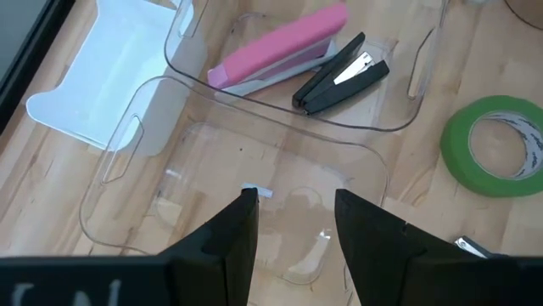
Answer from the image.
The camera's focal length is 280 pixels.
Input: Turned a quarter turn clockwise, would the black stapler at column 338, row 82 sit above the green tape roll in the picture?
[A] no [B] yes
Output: B
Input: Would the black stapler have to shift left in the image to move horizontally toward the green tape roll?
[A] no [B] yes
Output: A
